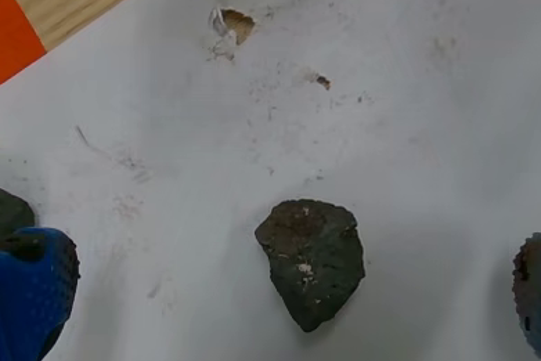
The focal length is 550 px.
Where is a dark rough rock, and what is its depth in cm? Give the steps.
Location: (309, 239)
Endpoints: (289, 201), (341, 306)
Size in pixels = √((341 - 289)² + (306 - 201)²) = 117 px
True size ≈ 2.7 cm
Depth = focal length × true size / size in pixels = 550 × 2.7 / 117 = 12.7 cm
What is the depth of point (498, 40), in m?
0.118
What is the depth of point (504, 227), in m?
0.128
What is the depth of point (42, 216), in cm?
14.0
